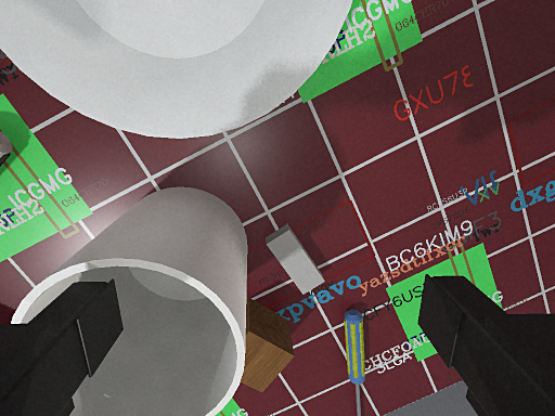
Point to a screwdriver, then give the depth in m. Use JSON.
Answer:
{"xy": [355, 351], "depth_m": 0.237}

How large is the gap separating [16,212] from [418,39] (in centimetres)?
27.4

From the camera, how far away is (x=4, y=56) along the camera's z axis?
0.562 ft

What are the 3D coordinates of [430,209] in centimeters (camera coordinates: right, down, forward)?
(11.0, 0.1, 22.1)

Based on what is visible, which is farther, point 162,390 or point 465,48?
point 465,48

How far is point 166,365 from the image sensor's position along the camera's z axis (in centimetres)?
16.6

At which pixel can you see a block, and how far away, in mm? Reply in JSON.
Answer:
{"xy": [294, 259], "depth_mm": 211}

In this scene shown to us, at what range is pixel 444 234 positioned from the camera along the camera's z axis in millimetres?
228

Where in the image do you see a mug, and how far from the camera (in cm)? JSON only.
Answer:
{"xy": [160, 310], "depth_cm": 20.7}

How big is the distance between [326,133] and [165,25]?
0.11 meters

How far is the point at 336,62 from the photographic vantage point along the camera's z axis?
186 millimetres

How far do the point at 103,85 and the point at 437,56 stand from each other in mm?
196

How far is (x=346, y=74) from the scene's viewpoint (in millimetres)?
189

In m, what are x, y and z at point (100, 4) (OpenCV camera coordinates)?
(-0.094, -0.108, 0.164)

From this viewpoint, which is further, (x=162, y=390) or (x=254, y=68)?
(x=254, y=68)

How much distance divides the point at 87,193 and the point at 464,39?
254 mm

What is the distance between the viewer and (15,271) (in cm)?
21.0

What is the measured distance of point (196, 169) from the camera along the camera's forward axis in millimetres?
199

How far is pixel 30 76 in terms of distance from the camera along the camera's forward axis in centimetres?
16.0

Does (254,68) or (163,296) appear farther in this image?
(163,296)
